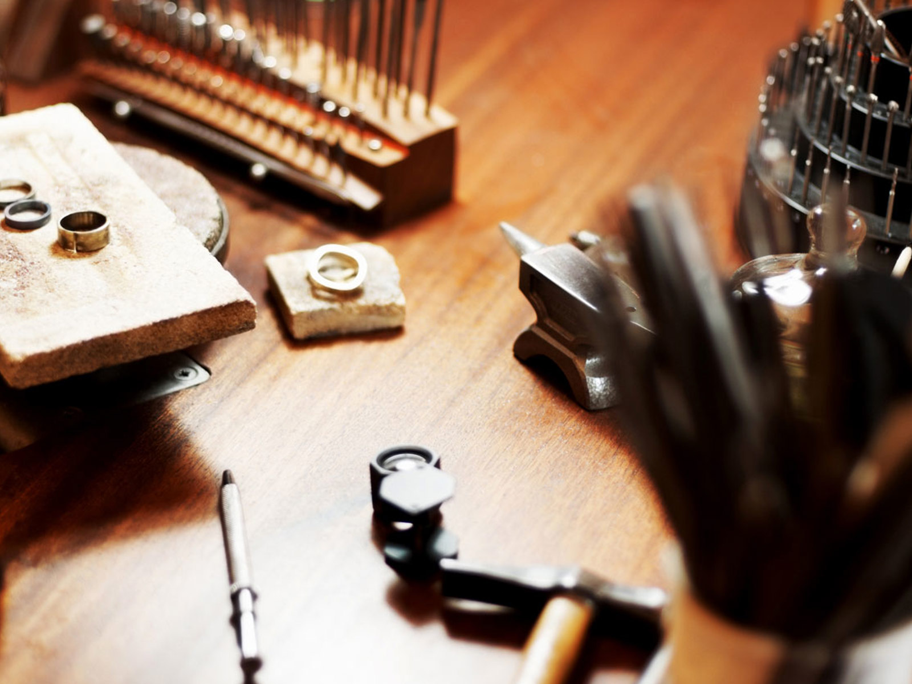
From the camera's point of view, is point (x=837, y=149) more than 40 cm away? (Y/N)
Y
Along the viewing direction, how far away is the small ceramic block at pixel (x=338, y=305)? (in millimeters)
about 775 mm
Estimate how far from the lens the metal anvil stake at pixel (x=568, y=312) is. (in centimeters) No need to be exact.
about 73 cm
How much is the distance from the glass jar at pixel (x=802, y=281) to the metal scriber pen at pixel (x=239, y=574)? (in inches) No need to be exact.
about 9 in
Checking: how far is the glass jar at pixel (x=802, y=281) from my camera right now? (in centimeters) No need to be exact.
about 67 cm
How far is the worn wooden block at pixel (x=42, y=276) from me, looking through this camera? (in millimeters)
about 698 mm
